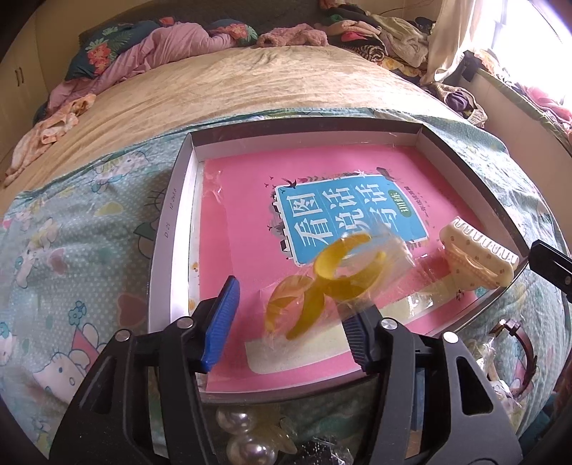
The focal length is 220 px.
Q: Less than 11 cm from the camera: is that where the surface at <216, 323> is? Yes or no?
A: Yes.
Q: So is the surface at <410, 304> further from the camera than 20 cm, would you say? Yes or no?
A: No.
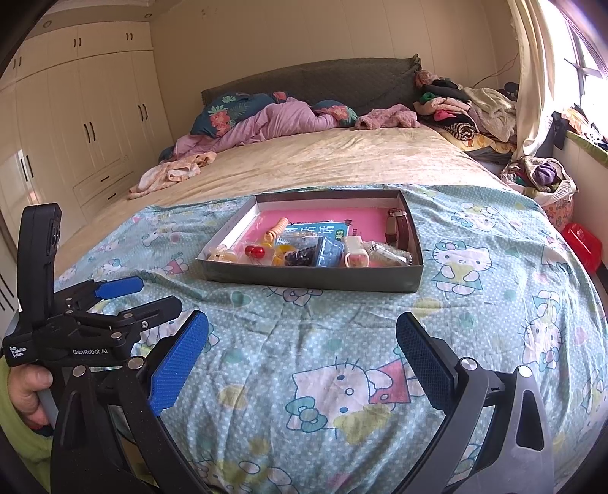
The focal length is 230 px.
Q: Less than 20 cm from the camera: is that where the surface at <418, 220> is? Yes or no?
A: No.
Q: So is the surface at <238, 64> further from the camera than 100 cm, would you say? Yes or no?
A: Yes.
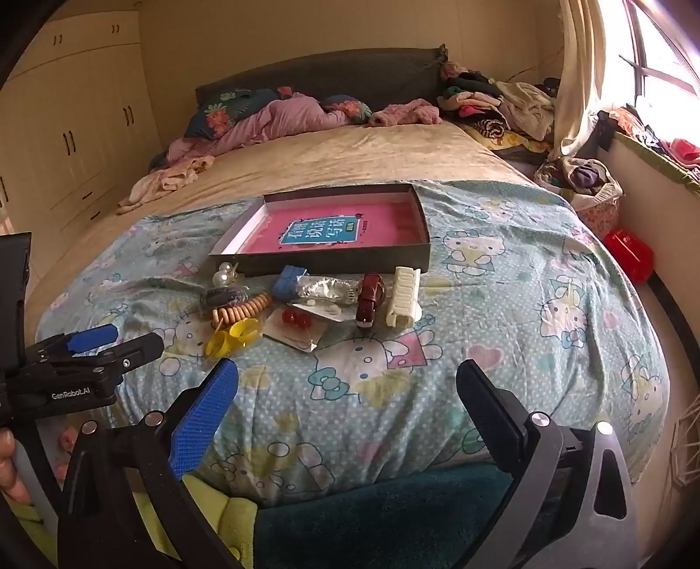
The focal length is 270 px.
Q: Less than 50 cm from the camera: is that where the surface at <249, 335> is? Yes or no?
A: Yes.
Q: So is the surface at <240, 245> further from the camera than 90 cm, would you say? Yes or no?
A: No.
